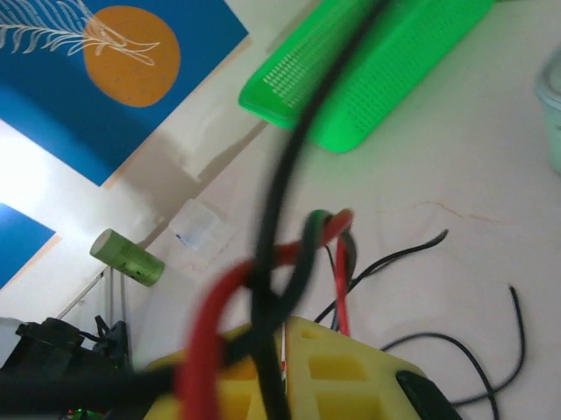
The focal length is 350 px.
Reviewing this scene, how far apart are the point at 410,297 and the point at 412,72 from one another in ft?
0.94

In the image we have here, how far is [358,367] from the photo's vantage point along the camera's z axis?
0.227 feet

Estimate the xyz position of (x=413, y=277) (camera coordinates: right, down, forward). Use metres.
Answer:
(0.117, 0.059, 0.299)

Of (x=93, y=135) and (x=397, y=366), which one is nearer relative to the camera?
(x=397, y=366)

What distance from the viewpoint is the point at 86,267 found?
2.352 ft

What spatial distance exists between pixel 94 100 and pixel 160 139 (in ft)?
0.43

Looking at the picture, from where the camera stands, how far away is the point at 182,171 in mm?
715

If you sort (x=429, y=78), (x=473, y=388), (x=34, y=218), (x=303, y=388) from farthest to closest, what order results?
(x=34, y=218) > (x=429, y=78) > (x=473, y=388) > (x=303, y=388)

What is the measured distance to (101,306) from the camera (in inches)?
25.25

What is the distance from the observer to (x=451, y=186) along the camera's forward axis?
330mm

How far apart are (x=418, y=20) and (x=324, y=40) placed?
24.2 cm

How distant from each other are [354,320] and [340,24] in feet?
1.67

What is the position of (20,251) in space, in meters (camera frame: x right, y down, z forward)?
(-0.492, 0.079, 0.649)

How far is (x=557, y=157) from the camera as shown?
0.26m

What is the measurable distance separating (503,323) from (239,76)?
60.7 centimetres

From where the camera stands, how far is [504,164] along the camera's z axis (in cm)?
31.0

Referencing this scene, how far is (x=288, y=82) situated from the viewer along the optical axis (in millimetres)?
597

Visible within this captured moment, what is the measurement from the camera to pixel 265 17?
65.2 centimetres

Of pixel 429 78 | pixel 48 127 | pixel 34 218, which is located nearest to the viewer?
pixel 429 78

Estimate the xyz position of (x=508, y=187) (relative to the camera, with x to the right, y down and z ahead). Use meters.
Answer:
(0.199, -0.019, 0.295)

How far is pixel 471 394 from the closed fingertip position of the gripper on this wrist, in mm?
203

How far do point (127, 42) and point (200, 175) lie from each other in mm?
276

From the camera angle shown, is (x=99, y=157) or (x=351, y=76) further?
(x=99, y=157)

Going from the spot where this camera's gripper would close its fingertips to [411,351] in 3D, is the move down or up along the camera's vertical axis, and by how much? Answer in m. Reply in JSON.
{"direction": "down", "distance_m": 0.076}

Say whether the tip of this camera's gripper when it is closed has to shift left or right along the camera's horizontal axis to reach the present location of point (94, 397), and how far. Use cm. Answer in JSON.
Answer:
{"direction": "left", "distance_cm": 3.0}

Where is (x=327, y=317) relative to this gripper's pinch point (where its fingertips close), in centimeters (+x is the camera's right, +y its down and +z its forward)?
(4.5, 6.9, 23.5)

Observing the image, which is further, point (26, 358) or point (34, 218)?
point (34, 218)
